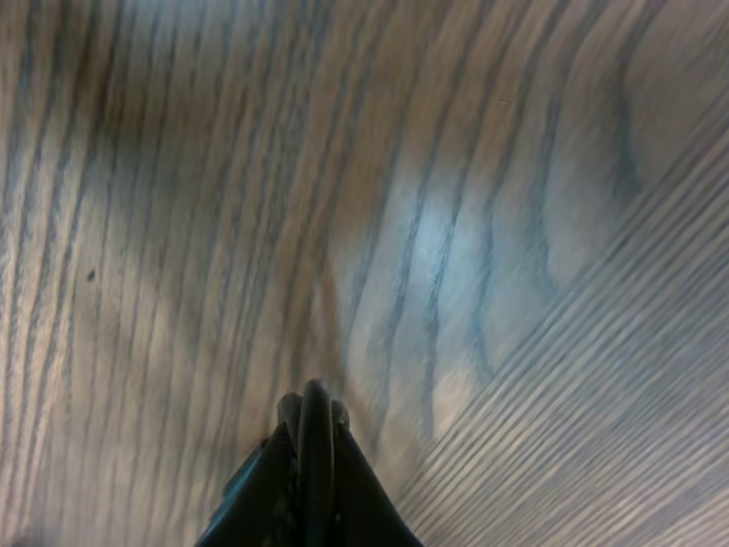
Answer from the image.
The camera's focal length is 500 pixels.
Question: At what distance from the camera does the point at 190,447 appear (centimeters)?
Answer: I'd estimate 16.3cm.

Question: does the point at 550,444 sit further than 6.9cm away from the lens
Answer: Yes.

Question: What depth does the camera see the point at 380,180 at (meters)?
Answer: That's 0.118m.

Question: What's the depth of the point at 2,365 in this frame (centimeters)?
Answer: Approximately 14.6cm.

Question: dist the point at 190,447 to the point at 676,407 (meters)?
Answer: Estimated: 0.152m.

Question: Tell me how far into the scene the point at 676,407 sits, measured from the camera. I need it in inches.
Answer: It's 6.0in away.

